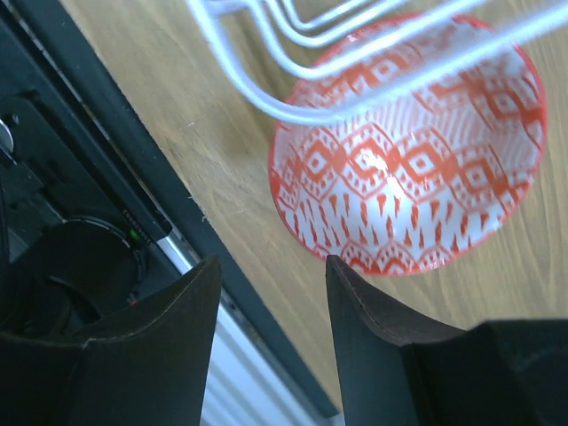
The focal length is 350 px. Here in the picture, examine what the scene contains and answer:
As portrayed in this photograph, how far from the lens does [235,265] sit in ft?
0.809

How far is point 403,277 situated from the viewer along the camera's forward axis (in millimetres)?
248

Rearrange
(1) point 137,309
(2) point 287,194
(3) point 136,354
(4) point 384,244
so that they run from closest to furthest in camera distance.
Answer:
1. (3) point 136,354
2. (1) point 137,309
3. (2) point 287,194
4. (4) point 384,244

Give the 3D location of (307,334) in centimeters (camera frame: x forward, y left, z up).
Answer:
(27.6, -1.7, -9.5)

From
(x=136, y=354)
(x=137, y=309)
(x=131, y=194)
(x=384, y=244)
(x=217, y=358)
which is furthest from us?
(x=217, y=358)

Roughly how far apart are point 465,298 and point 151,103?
0.251m

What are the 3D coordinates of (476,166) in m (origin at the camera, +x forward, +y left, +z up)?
(0.171, -0.094, 0.024)

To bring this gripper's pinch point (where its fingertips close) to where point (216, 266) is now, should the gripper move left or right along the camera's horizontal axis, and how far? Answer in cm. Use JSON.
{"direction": "left", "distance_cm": 2.2}

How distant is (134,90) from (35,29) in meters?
0.056

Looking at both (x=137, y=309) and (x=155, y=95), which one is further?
(x=155, y=95)

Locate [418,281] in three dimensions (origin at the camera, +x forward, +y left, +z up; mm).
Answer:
(250, -95, -48)

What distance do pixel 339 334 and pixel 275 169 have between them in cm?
7.4

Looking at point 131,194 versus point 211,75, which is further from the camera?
point 131,194

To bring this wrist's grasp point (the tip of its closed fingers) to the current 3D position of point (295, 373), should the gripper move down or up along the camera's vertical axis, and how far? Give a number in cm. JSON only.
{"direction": "down", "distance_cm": 11.8}

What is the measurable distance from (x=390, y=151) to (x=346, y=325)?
12.5 cm

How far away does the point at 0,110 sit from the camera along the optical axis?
7.36 inches

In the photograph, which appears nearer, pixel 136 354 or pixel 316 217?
pixel 136 354

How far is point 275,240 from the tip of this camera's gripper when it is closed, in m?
0.084

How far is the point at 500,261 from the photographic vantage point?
0.794 feet

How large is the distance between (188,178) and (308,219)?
3.26 inches

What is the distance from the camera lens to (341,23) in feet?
0.555

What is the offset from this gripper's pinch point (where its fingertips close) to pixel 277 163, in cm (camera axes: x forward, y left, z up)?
(0.1, -0.2, 4.2)

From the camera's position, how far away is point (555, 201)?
219 mm

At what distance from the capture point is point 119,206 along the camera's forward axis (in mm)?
217

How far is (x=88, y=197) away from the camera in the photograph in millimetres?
211

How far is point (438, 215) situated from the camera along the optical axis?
18.0cm
